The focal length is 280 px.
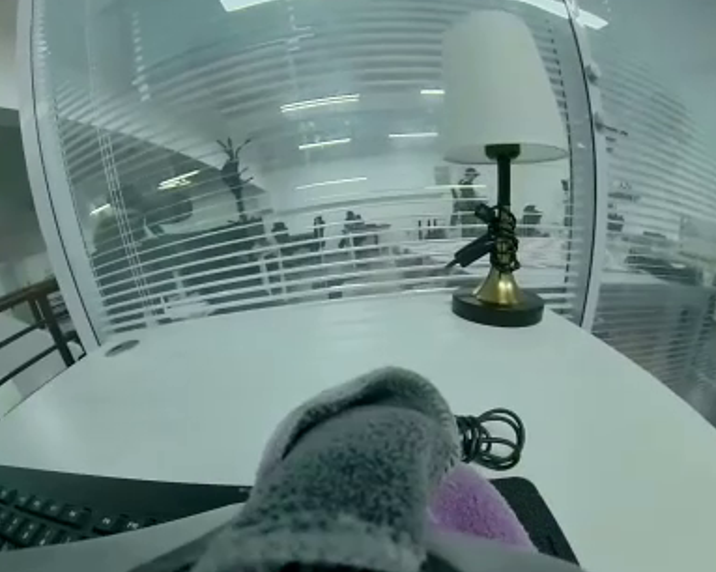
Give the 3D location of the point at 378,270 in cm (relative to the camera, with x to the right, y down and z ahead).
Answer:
(3.7, -2.8, 51.9)

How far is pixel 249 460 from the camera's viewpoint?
15.4 cm

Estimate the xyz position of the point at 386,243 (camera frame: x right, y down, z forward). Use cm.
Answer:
(4.9, -7.3, 51.3)

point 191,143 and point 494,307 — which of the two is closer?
point 494,307

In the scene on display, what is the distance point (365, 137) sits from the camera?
1.565 ft

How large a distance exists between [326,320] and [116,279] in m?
0.462

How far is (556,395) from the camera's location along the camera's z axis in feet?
0.693

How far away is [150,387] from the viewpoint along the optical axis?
25.1 centimetres

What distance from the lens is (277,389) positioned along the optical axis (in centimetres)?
24.1

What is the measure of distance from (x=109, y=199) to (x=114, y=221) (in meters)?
0.048

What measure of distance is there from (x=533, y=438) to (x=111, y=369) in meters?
0.506

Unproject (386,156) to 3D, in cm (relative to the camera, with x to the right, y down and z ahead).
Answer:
(5.1, -21.9, 48.7)

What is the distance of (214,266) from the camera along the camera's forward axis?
49.1cm

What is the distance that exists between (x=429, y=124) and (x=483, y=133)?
206 millimetres

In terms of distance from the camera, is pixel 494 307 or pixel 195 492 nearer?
pixel 195 492

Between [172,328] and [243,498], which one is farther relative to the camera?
[172,328]

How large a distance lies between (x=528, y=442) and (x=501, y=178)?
325 mm

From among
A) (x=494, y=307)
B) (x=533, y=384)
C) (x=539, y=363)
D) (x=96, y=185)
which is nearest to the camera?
(x=533, y=384)

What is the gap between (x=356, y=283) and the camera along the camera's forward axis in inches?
20.42

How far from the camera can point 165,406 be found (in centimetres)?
21.5

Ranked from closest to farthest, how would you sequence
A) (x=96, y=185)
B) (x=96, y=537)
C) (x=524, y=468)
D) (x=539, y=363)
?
(x=96, y=537) → (x=524, y=468) → (x=539, y=363) → (x=96, y=185)

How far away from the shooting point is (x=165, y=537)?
46 millimetres

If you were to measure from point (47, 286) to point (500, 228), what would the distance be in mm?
2285
